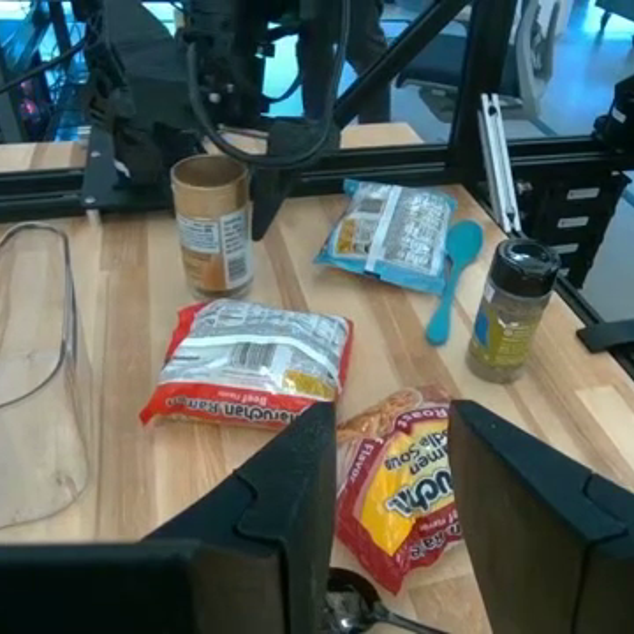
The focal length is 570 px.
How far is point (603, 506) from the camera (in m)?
0.065
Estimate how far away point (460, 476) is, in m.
0.098
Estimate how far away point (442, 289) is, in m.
0.506
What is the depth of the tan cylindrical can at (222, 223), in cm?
44.7
